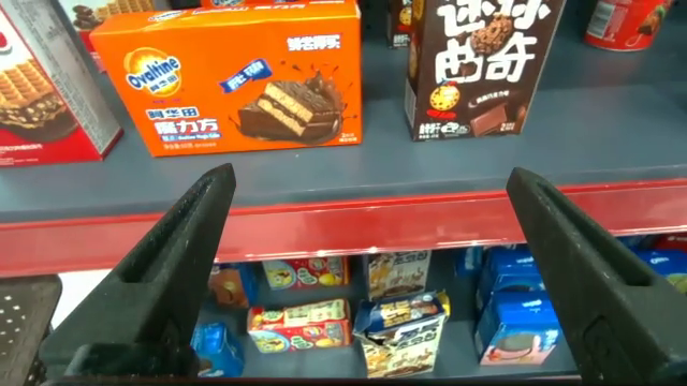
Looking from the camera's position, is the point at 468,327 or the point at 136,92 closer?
the point at 136,92

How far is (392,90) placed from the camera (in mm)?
348

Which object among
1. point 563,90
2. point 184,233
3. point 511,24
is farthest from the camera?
point 563,90

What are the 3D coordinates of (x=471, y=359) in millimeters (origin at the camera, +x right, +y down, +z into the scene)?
(196, 252, 535)

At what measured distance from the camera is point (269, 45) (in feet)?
0.75

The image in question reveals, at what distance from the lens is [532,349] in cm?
50.1

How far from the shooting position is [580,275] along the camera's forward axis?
0.09 metres

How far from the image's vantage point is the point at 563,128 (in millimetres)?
300

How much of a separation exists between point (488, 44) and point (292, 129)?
5.92 inches

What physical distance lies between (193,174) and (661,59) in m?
0.49

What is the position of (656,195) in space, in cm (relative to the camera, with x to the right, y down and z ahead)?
(22.6, 0.1, 25.4)

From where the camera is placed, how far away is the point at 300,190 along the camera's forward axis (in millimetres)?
249

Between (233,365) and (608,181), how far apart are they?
48.6 centimetres

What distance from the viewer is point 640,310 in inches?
2.75

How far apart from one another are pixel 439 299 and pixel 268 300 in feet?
0.92

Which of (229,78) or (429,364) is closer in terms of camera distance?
(229,78)

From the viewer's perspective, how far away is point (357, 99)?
0.26 meters
